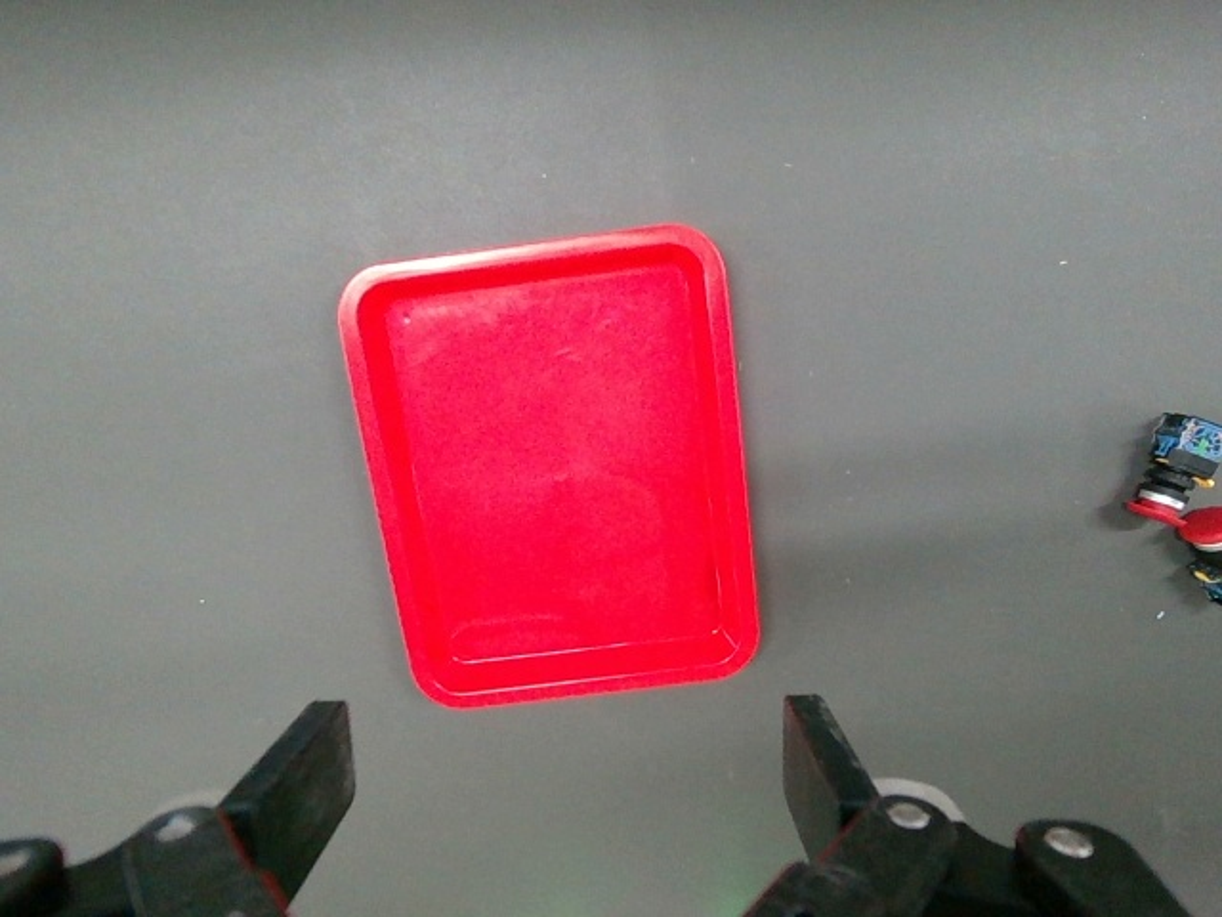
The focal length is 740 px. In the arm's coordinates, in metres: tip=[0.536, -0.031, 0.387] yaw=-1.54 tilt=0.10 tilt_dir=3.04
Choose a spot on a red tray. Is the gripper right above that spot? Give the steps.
Red tray: at (545, 390)
Going straight down, the gripper lands at: (609, 452)
Offset right in the image ≈ -0.047 m
Offset up in the image ≈ 0.046 m
Image right, in the arm's axes = (cos(yaw), sin(yaw)) = (cos(-1.54), sin(-1.54)) = (0.031, -1.000)
Image up, in the arm's axes = (-sin(yaw), cos(yaw)) = (1.000, 0.031)
Move = offset right × image right + offset up × image up = -0.047 × (0.031, -1.000) + 0.046 × (1.000, 0.031) = (0.045, 0.048) m
Target = tip + move = (0.536, -0.031) + (0.045, 0.048) = (0.581, 0.017) m
Distance to move = √(0.045² + 0.048²) = 0.066 m
Lined up (within 0.02 m)? 0.066 ≥ 0.02, so no
